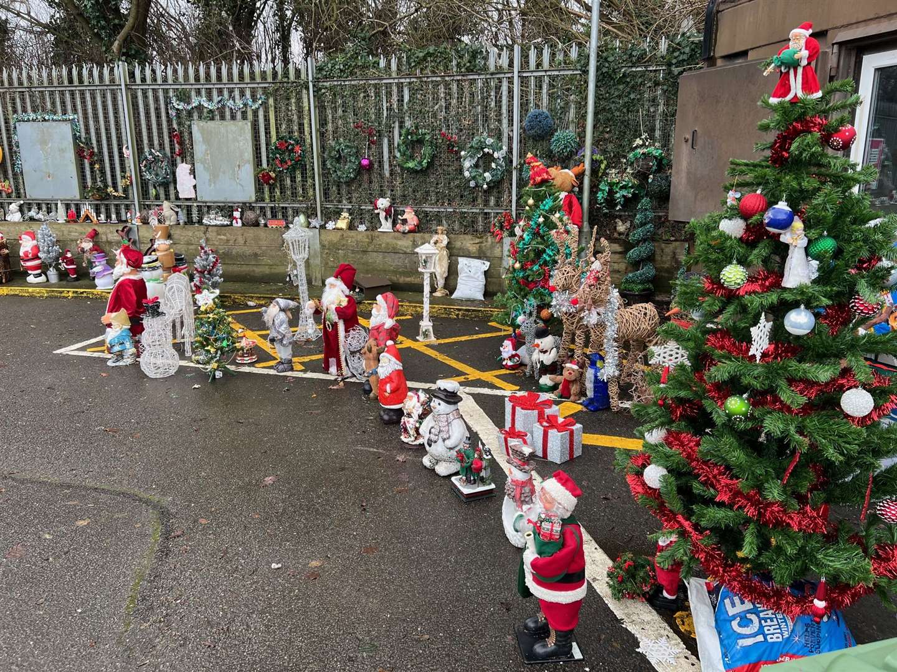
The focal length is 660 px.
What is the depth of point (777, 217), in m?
3.115
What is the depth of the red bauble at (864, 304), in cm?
313.9
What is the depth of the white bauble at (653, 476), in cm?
363.9
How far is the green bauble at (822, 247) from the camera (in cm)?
312.5
